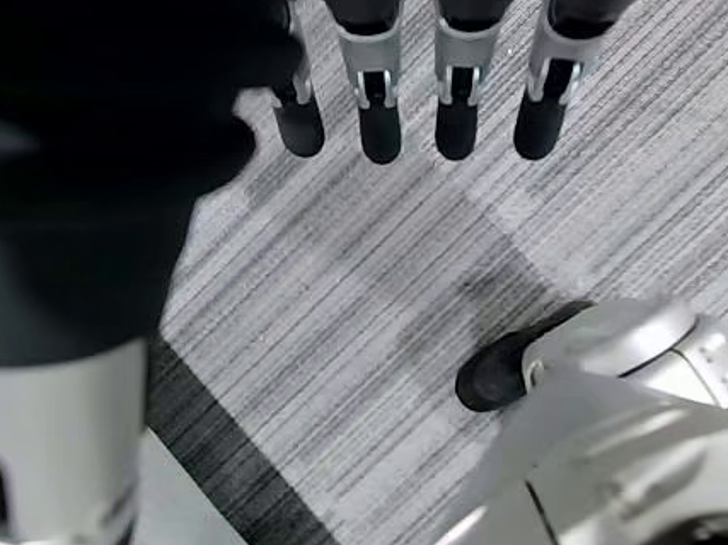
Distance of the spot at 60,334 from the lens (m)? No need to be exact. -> approx. 0.07 metres
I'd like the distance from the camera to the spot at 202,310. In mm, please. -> approx. 620 millimetres
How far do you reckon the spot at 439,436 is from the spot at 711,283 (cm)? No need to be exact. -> approx. 32 centimetres
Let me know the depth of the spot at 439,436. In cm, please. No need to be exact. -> approx. 58 centimetres
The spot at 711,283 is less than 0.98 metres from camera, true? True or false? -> true
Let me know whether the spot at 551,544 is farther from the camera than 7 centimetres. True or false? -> true
